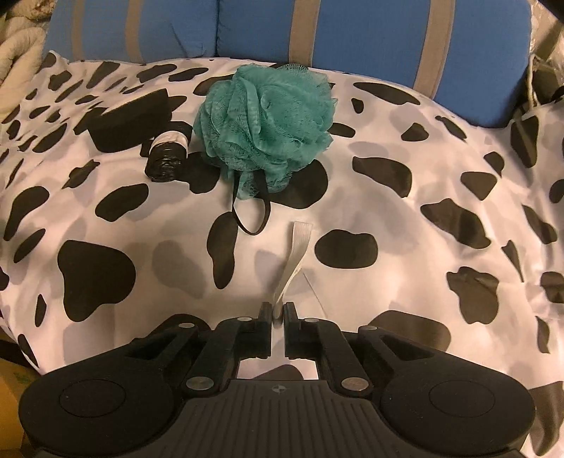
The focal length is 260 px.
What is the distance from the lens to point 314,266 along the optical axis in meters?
0.201

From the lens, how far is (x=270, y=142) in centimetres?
20.0

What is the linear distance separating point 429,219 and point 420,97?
26.2cm

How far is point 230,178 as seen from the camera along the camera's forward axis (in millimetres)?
229

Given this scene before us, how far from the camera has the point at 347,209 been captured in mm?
224

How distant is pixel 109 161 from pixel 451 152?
0.429 m

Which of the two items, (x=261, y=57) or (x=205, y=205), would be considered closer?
(x=205, y=205)

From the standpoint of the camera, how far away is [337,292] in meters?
0.185

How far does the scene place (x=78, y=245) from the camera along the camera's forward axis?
0.685ft

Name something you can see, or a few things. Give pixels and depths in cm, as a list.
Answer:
- teal bath puff (266, 130): 19.4 cm
- white strip (298, 243): 21.1 cm
- bed (388, 226): 20.6 cm

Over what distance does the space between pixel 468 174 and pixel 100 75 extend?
0.765 metres

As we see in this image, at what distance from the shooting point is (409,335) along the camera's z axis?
6.40 inches

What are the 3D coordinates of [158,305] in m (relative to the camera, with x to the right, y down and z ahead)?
(-0.091, 0.045, 0.183)

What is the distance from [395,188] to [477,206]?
109mm

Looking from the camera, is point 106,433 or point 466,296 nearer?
point 106,433

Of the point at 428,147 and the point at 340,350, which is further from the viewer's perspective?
the point at 428,147

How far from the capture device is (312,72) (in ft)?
0.665

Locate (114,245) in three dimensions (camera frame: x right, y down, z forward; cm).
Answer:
(-15.2, 0.0, 21.2)
